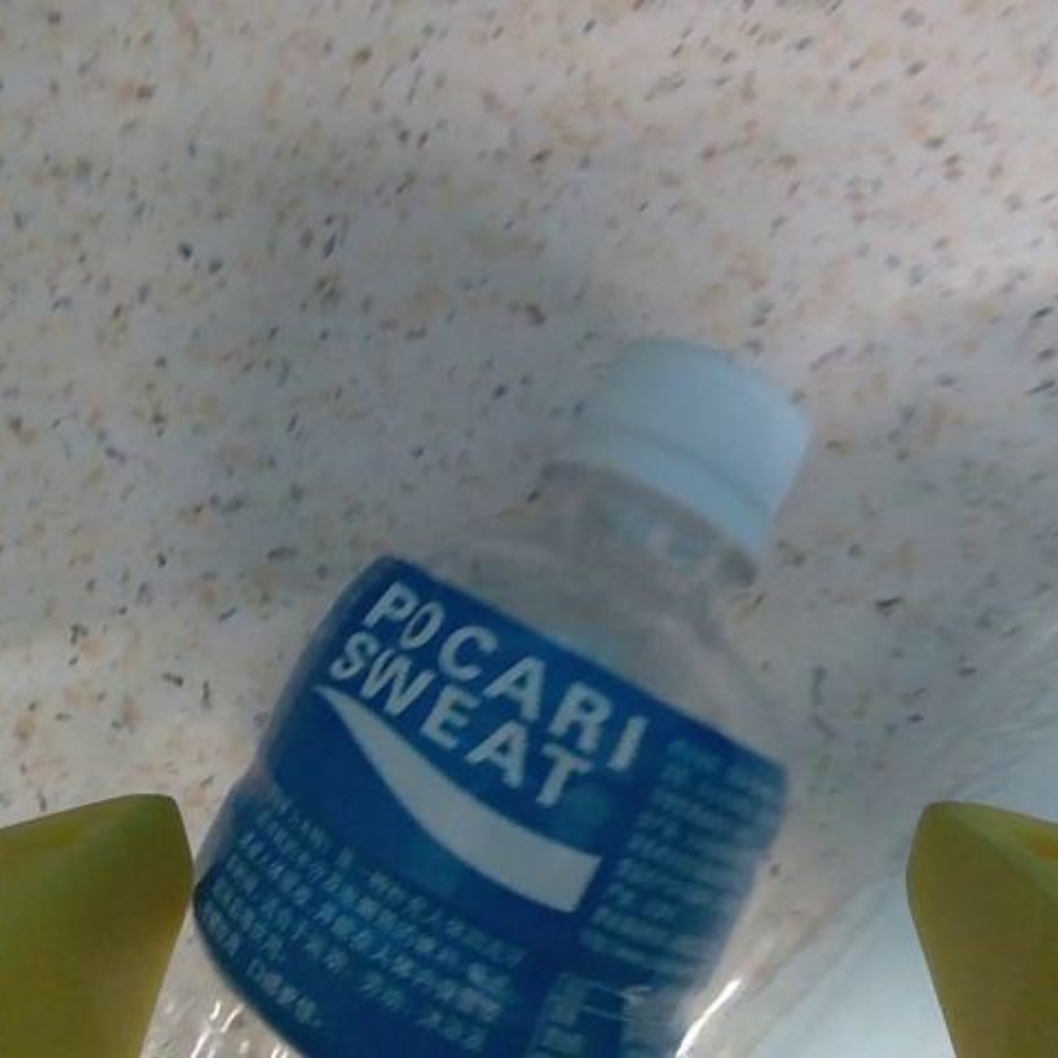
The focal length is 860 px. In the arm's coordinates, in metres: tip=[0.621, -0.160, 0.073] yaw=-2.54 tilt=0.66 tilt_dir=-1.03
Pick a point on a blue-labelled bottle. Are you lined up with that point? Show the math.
Blue-labelled bottle: pixel (503, 818)
Going straight down, the gripper lands at: (547, 842)
Error right in the picture ~ -0.004 m
Error up in the picture ~ 0.004 m
Picture right, in the arm's axes = (cos(yaw), sin(yaw)) = (cos(-2.54), sin(-2.54)) = (-0.824, -0.566)
Picture up, in the arm's axes = (-sin(yaw), cos(yaw)) = (0.566, -0.824)
Move = error right * picture right + error up * picture up = -0.004 * (-0.824, -0.566) + 0.004 * (0.566, -0.824) = (0.006, -0.001) m
Target = tip + move = (0.621, -0.160) + (0.006, -0.001) = (0.627, -0.161) m
Distance to move = sqrt(0.006**2 + (-0.001)**2) = 0.006 m
Lined up (within 0.02 m)? 0.006 < 0.02, so yes
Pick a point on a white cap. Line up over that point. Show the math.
White cap: pixel (695, 433)
Going straight down, the gripper lands at: (547, 842)
Error right in the picture ~ 0.018 m
Error up in the picture ~ 0.047 m
Picture right, in the arm's axes = (cos(yaw), sin(yaw)) = (cos(-2.54), sin(-2.54)) = (-0.824, -0.566)
Picture up, in the arm's axes = (-sin(yaw), cos(yaw)) = (0.566, -0.824)
Move = error right * picture right + error up * picture up = 0.018 * (-0.824, -0.566) + 0.047 * (0.566, -0.824) = (0.012, -0.049) m
Target = tip + move = (0.621, -0.160) + (0.012, -0.049) = (0.633, -0.209) m
Distance to move = sqrt(0.012**2 + (-0.049)**2) = 0.050 m
Lined up already (within 0.02 m)? 0.050 >= 0.02, so no
